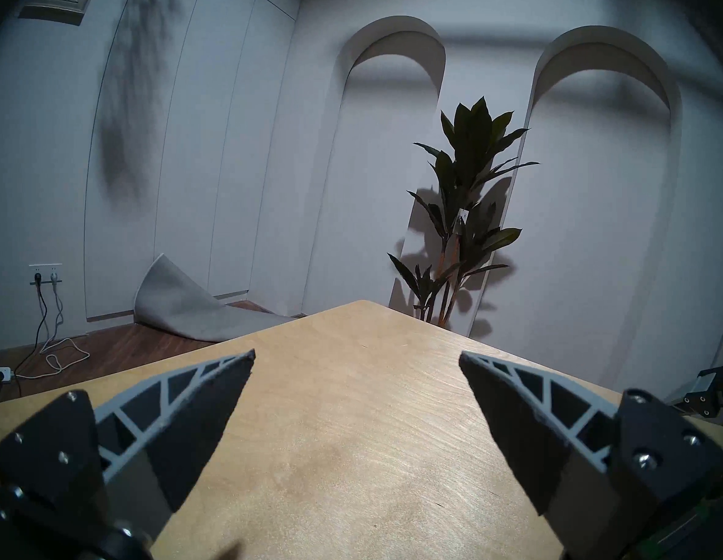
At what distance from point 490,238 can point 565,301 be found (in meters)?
0.577

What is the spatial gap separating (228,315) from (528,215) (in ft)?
6.280

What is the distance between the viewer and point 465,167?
133.5 centimetres

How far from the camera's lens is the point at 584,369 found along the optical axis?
1.517 m

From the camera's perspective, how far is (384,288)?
6.745 feet

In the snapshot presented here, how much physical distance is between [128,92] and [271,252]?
54.13 inches

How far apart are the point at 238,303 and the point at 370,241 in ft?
3.944

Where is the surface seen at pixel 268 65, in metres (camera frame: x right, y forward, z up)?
(-0.654, 1.902, 1.513)

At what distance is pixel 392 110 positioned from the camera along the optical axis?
1902mm

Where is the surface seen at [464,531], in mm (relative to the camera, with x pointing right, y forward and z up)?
(71, 179, -172)

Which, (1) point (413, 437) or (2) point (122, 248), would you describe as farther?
(2) point (122, 248)

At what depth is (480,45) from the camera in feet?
4.683

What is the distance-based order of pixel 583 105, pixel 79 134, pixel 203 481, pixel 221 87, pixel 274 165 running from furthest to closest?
pixel 274 165, pixel 221 87, pixel 583 105, pixel 79 134, pixel 203 481

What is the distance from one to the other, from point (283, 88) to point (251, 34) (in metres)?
0.439

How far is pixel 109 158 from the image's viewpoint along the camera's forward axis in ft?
4.224

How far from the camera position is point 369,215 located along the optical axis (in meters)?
2.054

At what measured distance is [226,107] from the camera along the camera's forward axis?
1763 mm

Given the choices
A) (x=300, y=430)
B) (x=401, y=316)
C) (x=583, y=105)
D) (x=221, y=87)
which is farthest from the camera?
(x=221, y=87)

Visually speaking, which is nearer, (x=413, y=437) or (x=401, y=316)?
(x=413, y=437)

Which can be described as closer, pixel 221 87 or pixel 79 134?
pixel 79 134

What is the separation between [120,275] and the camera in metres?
1.531

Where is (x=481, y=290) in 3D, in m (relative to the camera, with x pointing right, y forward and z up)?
(0.677, 1.662, -0.061)

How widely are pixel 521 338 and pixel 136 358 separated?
6.878 feet
